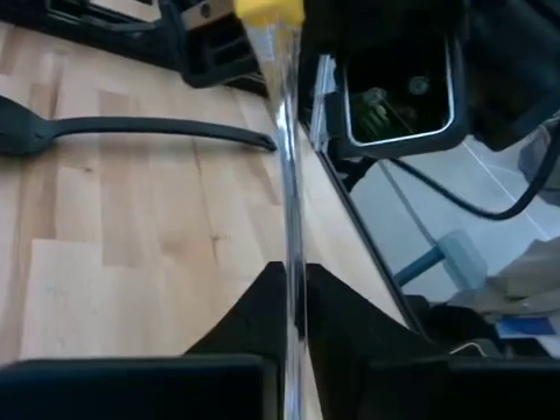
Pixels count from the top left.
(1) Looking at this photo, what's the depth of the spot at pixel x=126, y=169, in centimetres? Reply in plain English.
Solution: In this image, the depth of the spot at pixel x=126, y=169 is roughly 32.4 cm.
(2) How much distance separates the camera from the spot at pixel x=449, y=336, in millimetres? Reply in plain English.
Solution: The spot at pixel x=449, y=336 lies at roughly 754 mm from the camera.
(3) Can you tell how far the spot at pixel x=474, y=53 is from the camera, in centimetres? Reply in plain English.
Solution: The depth of the spot at pixel x=474, y=53 is 19.4 cm.
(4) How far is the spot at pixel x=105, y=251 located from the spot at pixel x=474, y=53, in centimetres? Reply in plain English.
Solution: The straight-line distance between the spot at pixel x=105, y=251 and the spot at pixel x=474, y=53 is 25.5 cm.
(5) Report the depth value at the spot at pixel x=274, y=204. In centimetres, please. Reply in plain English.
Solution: Seen from the camera, the spot at pixel x=274, y=204 lies at a depth of 39.4 cm.
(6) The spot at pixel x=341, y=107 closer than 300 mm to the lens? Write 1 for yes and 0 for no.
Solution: 1
